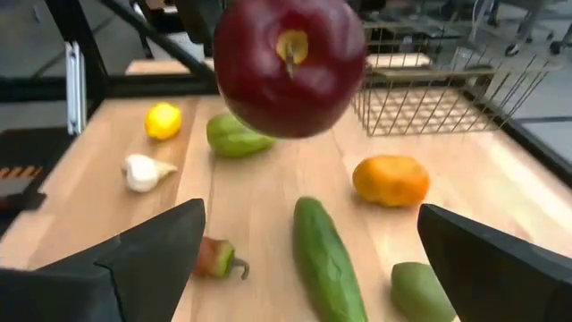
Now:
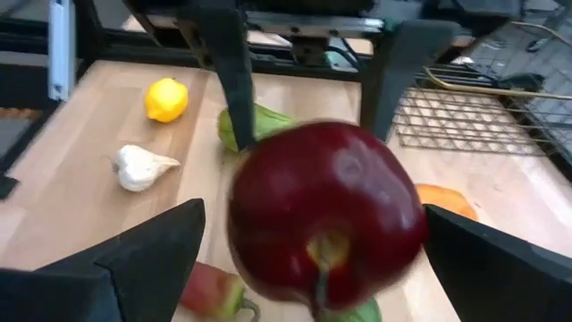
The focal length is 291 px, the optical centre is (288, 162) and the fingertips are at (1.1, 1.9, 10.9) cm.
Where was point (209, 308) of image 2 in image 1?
[204, 264]
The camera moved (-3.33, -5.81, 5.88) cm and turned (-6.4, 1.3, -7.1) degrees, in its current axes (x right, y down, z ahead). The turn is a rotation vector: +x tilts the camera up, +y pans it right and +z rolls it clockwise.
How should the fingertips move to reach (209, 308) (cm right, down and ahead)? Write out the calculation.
Match in image 1: (204, 264)
Lens distortion: small
With the camera's turn undone = (204, 264) rotated by (6.4, -1.3, 7.1) degrees = (190, 218)
Shift in y = 218 - 308 = -90 px
Pixels from centre = 218 - 162 = 56 px
Depth = (focal length * move down - pixels from centre * move ahead) / shift = (291 * (-5.81) - 56 * 5.88) / (-90) = (-1690.71 - 329.28) / (-90) = -2019.99 / (-90) = 22.4 cm
Right of the camera = (x - centre x) * depth / focal length = (209 - 288) * 22.4 / 291 = -6.1 cm
Down from the camera = (y - centre y) * depth / focal length = (308 - 162) * 22.4 / 291 = 11.2 cm
From the fingertips = (right, down, depth) - fingertips = (-6.1, 11.2, 22.4) - (1.1, 1.9, 10.9) = (-7.2, 9.3, 11.5) cm
Is that point where the fingertips would close? no
